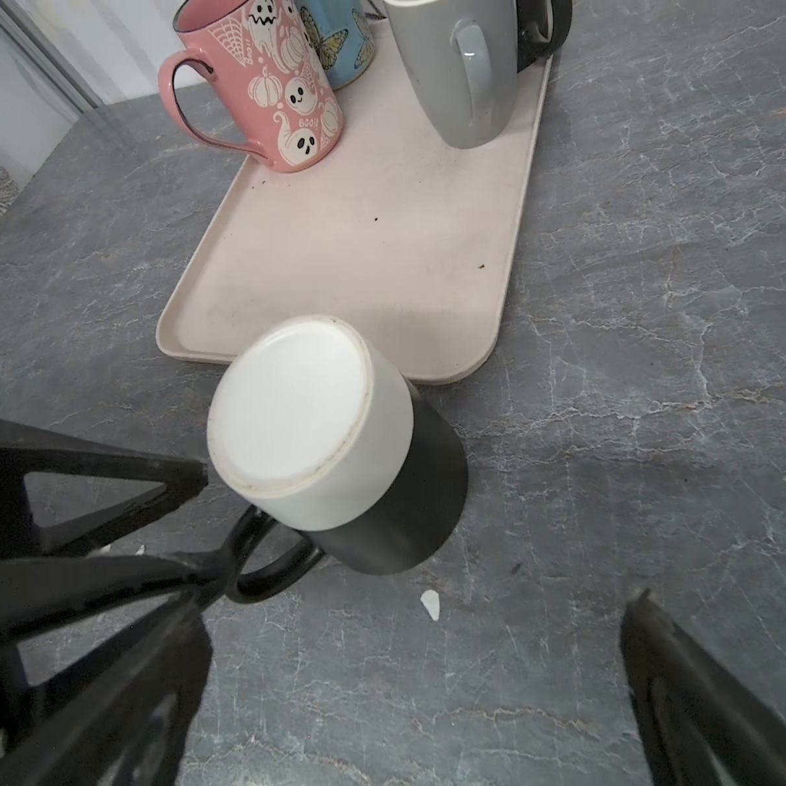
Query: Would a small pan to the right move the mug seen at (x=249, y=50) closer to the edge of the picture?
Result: yes
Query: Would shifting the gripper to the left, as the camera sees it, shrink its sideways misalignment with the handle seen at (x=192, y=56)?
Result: yes
